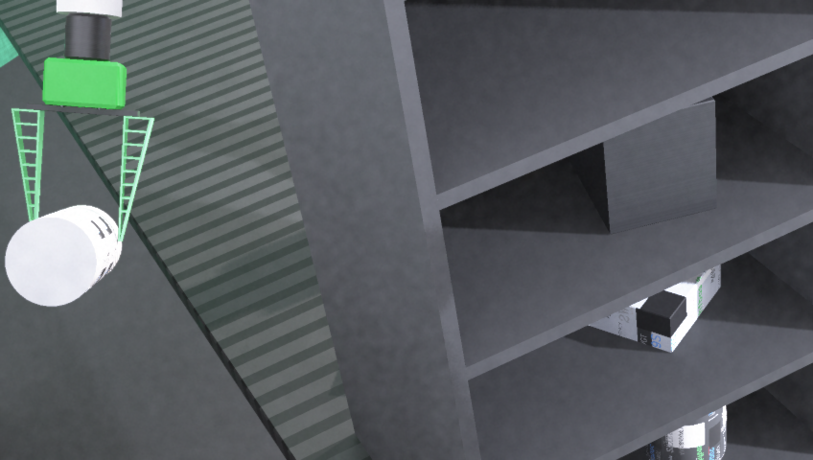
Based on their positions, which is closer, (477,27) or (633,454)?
(477,27)

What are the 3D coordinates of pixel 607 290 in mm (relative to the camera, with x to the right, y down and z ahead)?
(143, 43, 968)

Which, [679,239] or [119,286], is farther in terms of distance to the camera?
[119,286]

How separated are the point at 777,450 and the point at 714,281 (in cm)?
17.5

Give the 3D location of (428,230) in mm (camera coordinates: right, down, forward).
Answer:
(13, 0, 850)

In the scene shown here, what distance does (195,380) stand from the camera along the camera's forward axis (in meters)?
2.736

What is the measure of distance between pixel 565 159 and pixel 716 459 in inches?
12.33

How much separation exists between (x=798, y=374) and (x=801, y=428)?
0.184ft

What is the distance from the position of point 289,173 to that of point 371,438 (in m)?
0.529

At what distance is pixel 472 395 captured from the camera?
1.114m

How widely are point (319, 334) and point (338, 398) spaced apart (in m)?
0.103

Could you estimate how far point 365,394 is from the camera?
120.4 centimetres

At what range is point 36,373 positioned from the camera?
282.9 cm

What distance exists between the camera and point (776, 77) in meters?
1.060

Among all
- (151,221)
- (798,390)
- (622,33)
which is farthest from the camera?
(151,221)

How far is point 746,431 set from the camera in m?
1.234

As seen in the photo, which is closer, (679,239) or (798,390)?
(679,239)

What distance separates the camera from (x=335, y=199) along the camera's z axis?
3.384 feet

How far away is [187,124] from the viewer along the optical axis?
183.4cm

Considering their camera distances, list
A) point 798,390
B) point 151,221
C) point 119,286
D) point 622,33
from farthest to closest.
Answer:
point 119,286, point 151,221, point 798,390, point 622,33

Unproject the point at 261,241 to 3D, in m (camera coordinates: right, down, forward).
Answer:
(-0.171, 0.013, 1.598)

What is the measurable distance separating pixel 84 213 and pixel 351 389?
0.964 feet

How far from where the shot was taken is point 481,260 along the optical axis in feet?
3.337
